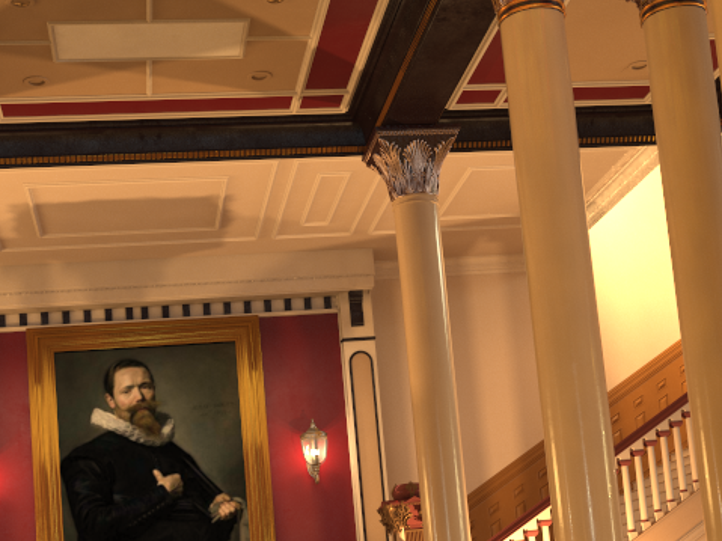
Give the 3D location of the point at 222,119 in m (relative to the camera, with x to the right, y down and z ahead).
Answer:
(-1.09, -1.16, 10.50)

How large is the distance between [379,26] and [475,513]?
726cm

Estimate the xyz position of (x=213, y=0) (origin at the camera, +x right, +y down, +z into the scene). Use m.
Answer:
(-0.96, -1.70, 8.68)

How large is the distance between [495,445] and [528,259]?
845cm

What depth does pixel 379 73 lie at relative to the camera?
387 inches

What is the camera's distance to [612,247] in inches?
631

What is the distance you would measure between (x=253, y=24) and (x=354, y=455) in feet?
21.7

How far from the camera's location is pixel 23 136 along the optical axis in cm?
1030

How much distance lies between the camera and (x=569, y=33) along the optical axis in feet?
31.7

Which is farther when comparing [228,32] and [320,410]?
[320,410]

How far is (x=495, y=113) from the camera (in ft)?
35.7

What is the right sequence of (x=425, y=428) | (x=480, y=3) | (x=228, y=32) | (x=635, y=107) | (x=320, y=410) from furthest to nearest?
(x=320, y=410)
(x=635, y=107)
(x=425, y=428)
(x=228, y=32)
(x=480, y=3)

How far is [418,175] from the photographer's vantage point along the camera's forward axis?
10.3 m

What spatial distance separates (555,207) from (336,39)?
3.03 m

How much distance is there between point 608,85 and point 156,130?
141 inches

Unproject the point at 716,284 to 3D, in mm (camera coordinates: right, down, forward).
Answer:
(1892, 76, 6945)

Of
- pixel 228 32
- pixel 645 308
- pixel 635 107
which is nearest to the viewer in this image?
pixel 228 32

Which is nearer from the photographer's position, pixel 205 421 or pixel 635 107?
pixel 635 107

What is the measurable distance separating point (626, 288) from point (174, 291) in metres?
5.47

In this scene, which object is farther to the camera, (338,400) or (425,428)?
(338,400)

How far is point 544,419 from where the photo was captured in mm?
6757

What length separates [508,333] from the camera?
1553 centimetres

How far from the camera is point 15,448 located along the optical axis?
14057 millimetres
